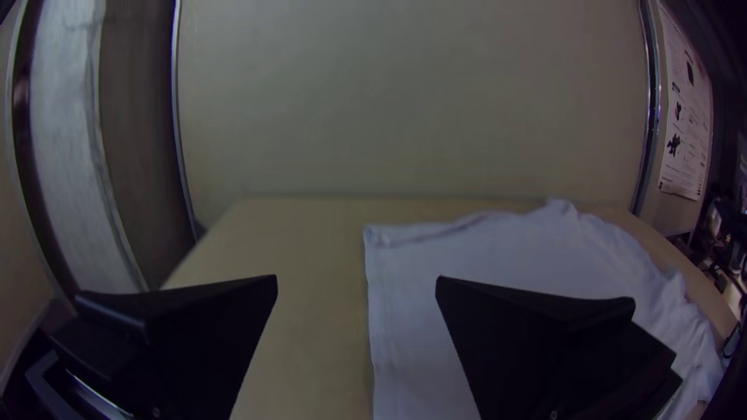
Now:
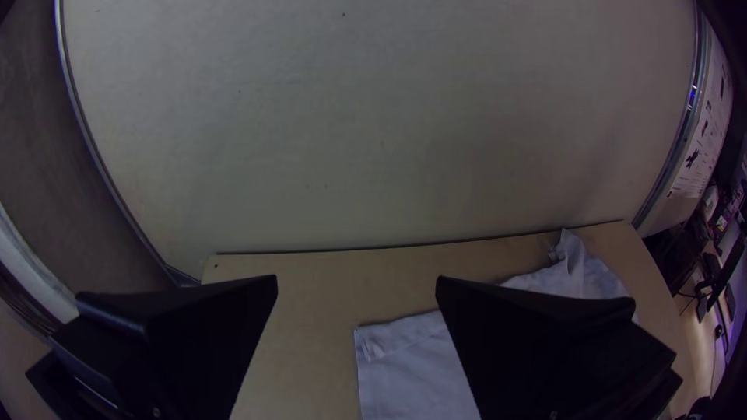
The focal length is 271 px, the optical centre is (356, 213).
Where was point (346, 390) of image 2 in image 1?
[349, 265]
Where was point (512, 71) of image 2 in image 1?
[475, 48]
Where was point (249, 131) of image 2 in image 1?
[296, 76]
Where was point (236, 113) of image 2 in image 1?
[289, 63]
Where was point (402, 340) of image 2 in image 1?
[406, 236]
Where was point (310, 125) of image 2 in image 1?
[338, 76]
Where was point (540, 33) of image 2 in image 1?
[491, 23]
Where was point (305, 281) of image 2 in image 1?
[318, 203]
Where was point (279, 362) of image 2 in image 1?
[284, 244]
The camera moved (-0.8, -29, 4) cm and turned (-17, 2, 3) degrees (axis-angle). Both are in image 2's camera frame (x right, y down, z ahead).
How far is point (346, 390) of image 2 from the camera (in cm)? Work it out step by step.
In image 1: (349, 265)
Lens distortion: too large to triangulate
Depth by eye ≈ 32.3 cm
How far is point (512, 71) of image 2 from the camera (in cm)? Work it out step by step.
In image 1: (475, 48)
Lens distortion: too large to triangulate
Depth by eye ≈ 31.1 cm
